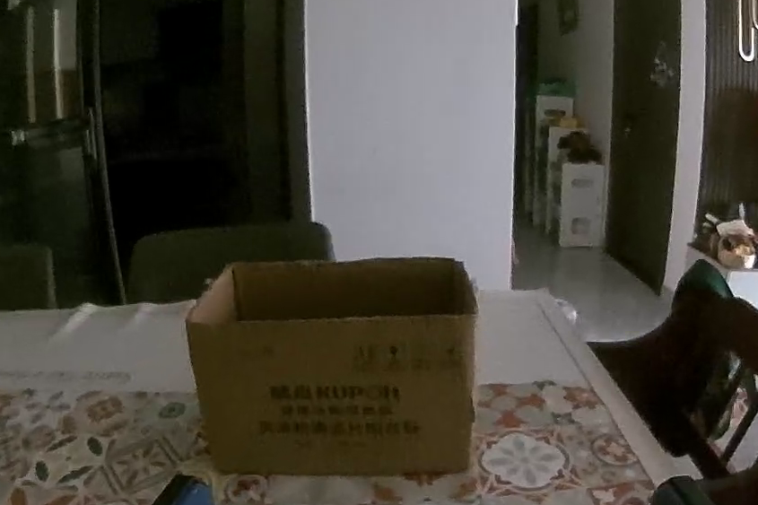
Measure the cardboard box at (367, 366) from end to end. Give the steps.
Real size ≈ 22.3 cm
Endpoints: (194, 371), (473, 364)
Apparent size = √((473 − 194)² + (371 − 364)²) = 279 px
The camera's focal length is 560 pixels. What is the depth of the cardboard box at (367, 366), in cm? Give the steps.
Distance from the camera = focal length × real size / apparent size = 560 × 22.3 / 279 = 44.8 cm
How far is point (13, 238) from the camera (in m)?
1.61
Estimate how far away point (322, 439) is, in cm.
44.7
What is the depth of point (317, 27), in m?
1.37
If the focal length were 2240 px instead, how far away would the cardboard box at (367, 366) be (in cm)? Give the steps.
Distance from the camera = focal length × real size / apparent size = 2240 × 22.3 / 279 = 179.0 cm
